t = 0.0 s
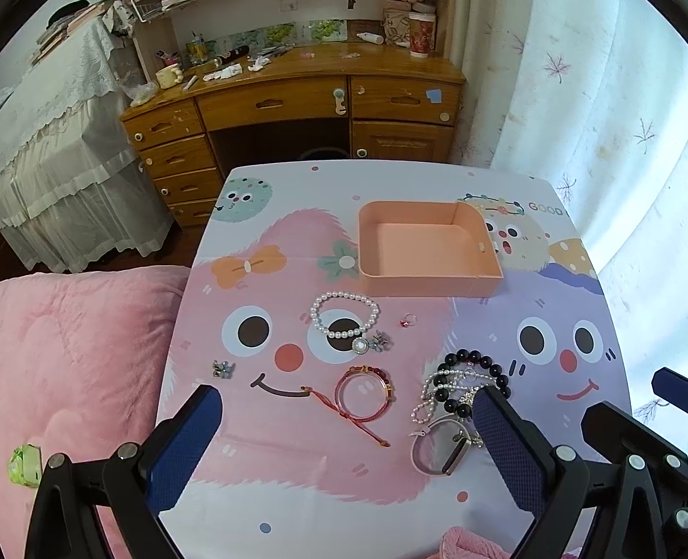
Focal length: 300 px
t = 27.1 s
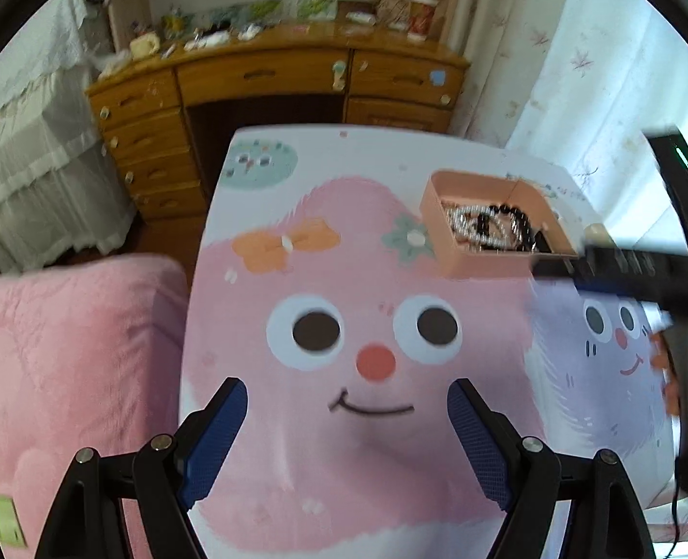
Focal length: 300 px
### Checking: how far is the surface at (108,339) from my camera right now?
35.4 centimeters.

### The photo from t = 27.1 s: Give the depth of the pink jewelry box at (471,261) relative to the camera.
26.8 centimeters.

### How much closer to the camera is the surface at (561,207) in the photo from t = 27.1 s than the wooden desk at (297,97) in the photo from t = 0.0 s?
37.5 centimeters.

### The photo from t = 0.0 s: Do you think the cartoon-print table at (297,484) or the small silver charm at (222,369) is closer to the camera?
The cartoon-print table.

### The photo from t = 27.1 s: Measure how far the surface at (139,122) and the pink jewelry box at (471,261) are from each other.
100.7 centimeters.

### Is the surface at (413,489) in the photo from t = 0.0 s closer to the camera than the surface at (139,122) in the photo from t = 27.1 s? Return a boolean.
True

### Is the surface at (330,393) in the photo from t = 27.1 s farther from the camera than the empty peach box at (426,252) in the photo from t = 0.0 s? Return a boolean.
False

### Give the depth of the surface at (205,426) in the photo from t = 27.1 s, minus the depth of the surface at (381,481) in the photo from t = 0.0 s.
-17.4 centimeters.

